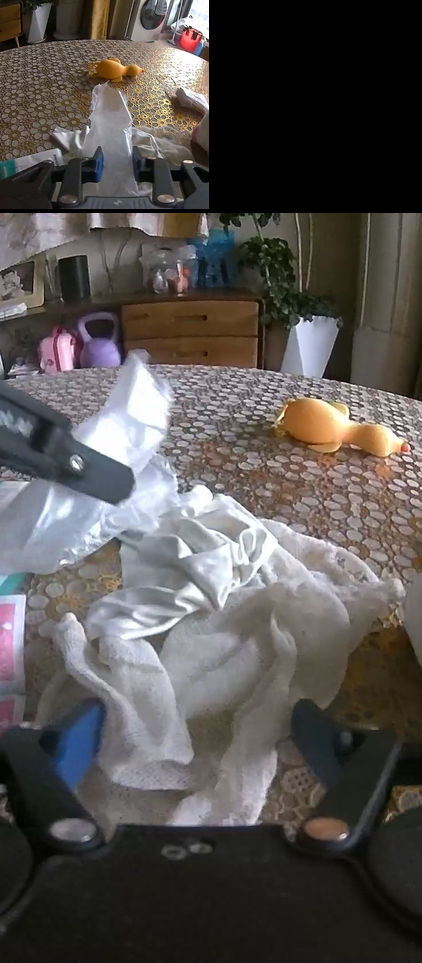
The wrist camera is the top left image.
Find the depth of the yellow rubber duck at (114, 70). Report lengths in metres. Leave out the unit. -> 0.337
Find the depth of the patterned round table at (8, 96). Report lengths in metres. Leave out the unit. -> 0.275
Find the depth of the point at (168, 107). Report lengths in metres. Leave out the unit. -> 0.313
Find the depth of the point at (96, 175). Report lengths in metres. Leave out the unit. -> 0.087
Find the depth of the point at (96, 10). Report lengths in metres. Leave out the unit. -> 1.326
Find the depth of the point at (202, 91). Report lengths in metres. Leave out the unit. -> 0.385
